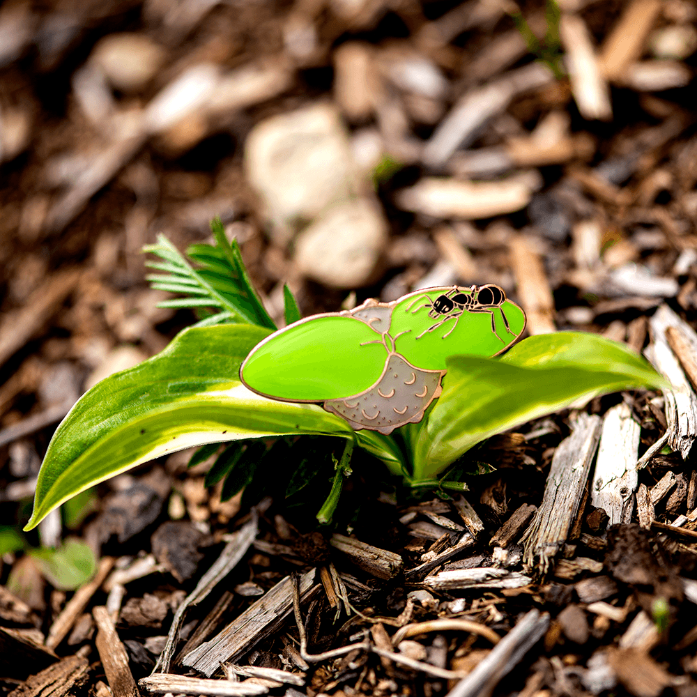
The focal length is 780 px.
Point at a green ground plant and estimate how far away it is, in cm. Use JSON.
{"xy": [274, 430], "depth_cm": 12.2}
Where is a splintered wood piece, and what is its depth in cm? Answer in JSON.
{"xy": [562, 492], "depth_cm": 13.2}
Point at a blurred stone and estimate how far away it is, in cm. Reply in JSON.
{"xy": [299, 165], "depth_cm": 20.1}
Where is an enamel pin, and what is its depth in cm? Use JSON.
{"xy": [382, 352], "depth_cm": 12.3}
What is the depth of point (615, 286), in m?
0.17
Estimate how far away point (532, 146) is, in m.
0.20
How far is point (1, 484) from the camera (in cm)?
17.4
